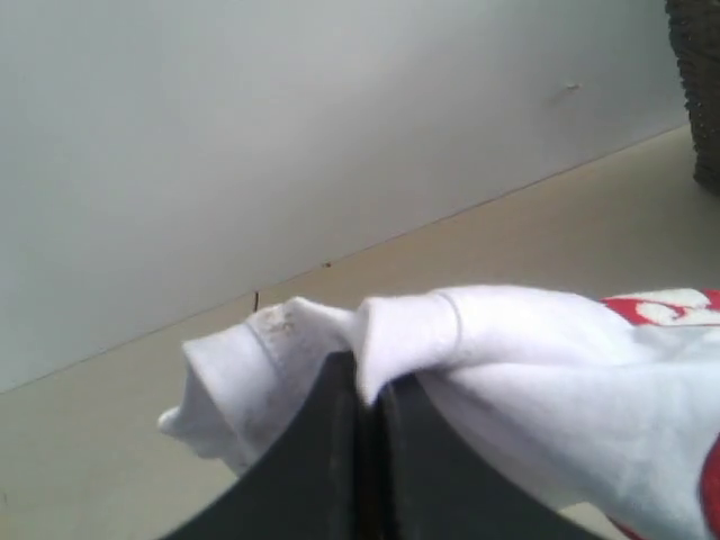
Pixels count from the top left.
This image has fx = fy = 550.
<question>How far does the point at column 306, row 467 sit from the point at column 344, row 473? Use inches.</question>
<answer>I'd say 0.2 inches.</answer>
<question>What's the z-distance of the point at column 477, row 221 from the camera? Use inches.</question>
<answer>Maybe 29.6 inches.</answer>
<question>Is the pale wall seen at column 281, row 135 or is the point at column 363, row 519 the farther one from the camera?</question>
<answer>It would be the pale wall seen at column 281, row 135.</answer>
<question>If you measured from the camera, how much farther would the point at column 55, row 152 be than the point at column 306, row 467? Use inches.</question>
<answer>Roughly 23.5 inches farther from the camera.</answer>
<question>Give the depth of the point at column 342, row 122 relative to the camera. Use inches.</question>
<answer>Maybe 26.1 inches.</answer>
